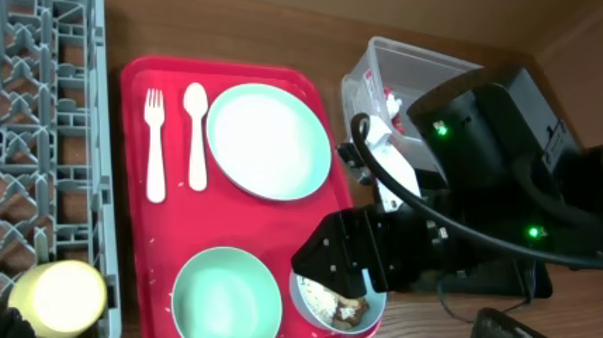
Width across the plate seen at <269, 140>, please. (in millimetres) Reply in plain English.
Edge to edge, the plate seen at <269, 140> spans 185 mm.
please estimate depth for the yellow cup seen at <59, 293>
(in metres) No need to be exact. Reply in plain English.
The distance between the lens and the yellow cup seen at <59, 293> is 0.36 m.
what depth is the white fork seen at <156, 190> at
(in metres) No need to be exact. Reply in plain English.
The distance from the camera to the white fork seen at <156, 190> is 0.54 m.
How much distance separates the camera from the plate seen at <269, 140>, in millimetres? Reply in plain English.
From the viewpoint of this photo, the plate seen at <269, 140> is 640 mm away.
